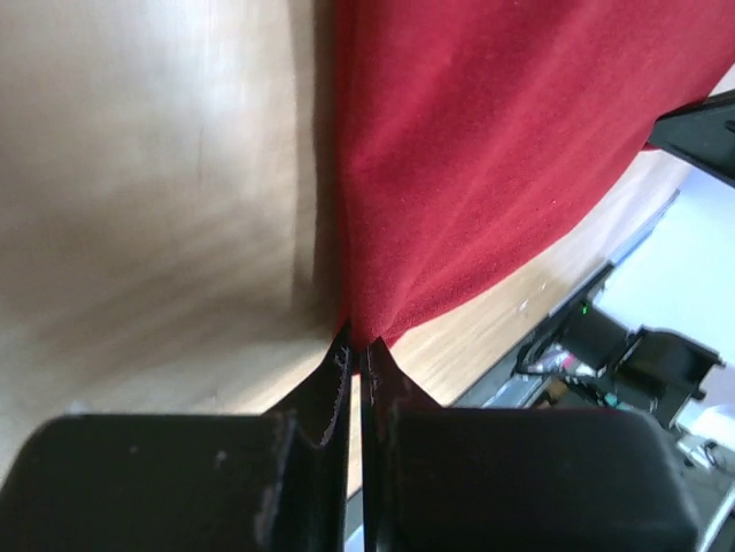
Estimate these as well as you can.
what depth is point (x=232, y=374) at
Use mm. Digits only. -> 124
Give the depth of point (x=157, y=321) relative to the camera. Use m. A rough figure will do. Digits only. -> 0.09
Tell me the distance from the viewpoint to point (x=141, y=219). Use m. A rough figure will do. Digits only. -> 0.08
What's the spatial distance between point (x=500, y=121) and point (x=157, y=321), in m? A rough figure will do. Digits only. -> 0.10
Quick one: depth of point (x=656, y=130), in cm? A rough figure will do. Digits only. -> 25
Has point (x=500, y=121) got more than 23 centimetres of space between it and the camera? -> nope
